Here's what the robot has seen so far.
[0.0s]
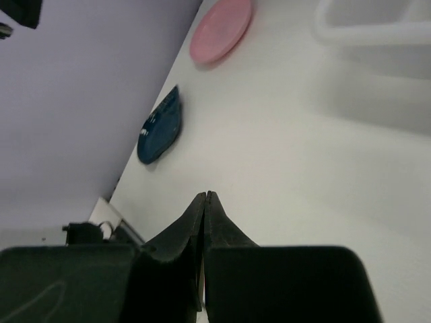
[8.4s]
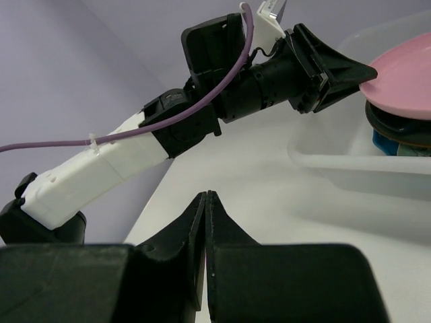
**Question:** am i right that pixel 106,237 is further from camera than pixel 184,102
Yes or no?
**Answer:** yes

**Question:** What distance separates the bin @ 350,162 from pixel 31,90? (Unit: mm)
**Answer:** 798 mm

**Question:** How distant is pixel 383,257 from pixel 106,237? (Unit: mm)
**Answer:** 747 mm

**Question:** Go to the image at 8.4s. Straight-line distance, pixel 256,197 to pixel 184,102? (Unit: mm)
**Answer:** 331 mm

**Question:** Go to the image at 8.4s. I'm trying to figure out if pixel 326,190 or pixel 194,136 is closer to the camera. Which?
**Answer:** pixel 194,136

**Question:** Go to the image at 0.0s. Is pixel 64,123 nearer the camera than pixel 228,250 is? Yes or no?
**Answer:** no

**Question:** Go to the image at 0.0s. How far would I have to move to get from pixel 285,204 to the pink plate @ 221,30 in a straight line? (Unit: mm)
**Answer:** 487 mm

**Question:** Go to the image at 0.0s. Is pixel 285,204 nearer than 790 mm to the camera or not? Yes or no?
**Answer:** yes

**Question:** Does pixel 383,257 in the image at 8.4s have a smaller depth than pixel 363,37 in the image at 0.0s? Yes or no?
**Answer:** no

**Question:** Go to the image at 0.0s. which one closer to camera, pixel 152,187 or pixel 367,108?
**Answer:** pixel 367,108

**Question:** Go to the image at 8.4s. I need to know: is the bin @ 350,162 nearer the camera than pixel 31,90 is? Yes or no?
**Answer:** yes

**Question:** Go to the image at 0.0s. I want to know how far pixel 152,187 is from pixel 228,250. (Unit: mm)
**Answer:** 631 mm

